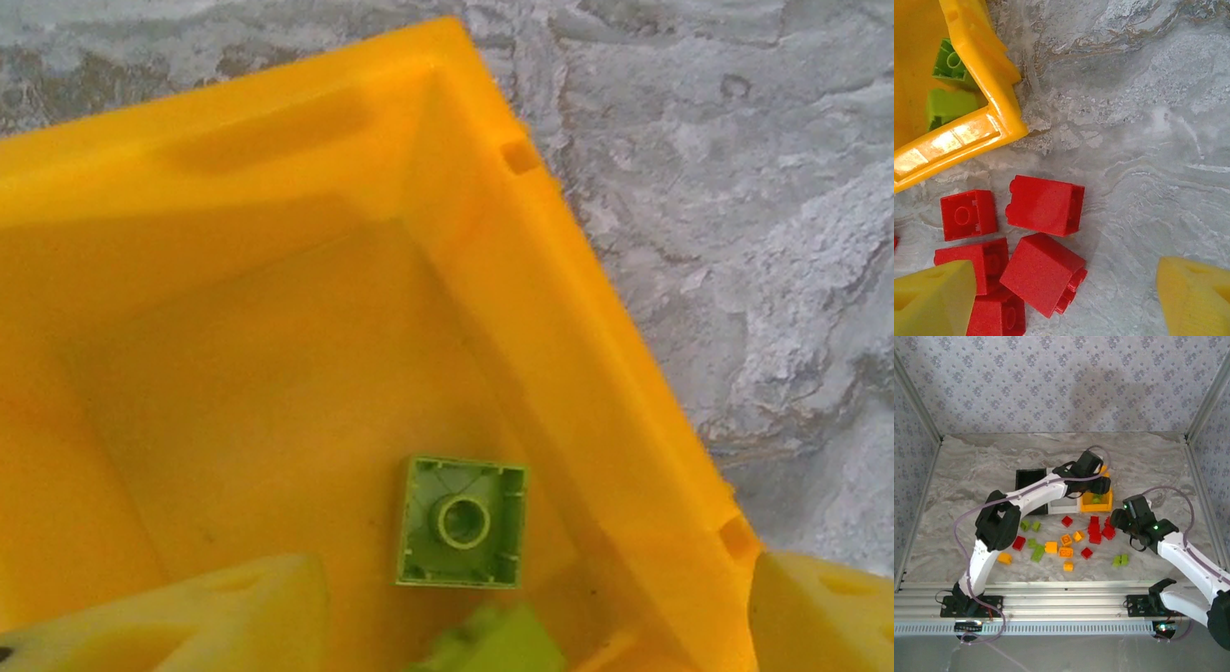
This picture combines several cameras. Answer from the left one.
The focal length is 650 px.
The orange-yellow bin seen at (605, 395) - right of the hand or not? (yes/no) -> Yes
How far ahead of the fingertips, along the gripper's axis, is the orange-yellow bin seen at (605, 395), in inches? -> Approximately 2.0 in
